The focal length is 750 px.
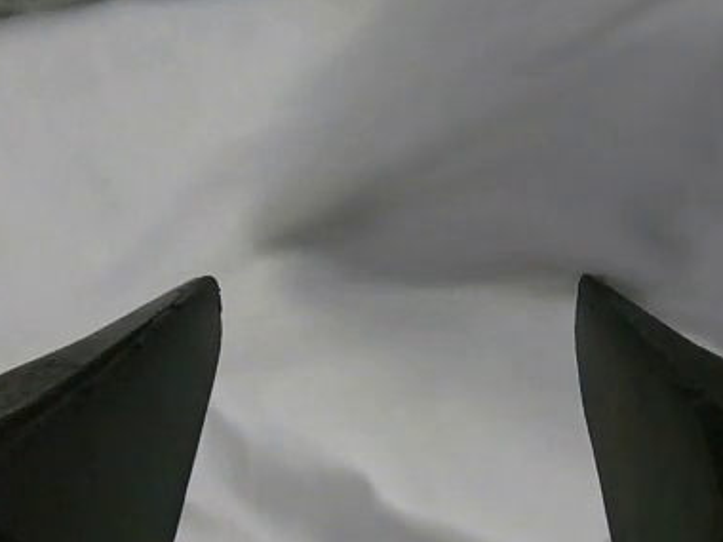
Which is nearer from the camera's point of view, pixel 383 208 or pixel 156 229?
pixel 383 208

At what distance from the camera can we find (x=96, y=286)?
8.24 inches

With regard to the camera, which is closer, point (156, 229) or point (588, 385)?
point (588, 385)

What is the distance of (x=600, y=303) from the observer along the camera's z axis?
0.126 metres

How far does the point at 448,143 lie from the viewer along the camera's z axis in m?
0.155

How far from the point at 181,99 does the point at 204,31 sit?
18 mm

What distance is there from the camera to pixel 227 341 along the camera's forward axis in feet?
0.670

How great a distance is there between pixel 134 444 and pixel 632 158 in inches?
4.06

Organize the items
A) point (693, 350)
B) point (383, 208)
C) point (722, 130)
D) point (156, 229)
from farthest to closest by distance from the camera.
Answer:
point (156, 229)
point (383, 208)
point (722, 130)
point (693, 350)

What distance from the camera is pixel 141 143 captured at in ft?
0.590

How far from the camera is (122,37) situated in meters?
0.166

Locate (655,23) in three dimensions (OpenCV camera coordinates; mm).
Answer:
(54, -45, 130)

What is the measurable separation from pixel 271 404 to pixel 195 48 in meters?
0.099

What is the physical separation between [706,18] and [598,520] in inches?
5.14

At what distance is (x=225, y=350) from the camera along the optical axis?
206 millimetres

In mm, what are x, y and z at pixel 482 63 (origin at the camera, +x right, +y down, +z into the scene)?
(24, -41, 144)

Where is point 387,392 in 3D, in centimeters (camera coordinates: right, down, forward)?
(0.7, 3.1, 19.6)

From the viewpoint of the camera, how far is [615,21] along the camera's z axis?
0.432ft

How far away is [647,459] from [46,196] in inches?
6.35

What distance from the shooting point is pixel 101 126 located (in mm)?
181

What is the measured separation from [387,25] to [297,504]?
0.147 meters

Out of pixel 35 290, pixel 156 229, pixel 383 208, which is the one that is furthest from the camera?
pixel 35 290

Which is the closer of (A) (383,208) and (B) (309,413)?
(A) (383,208)
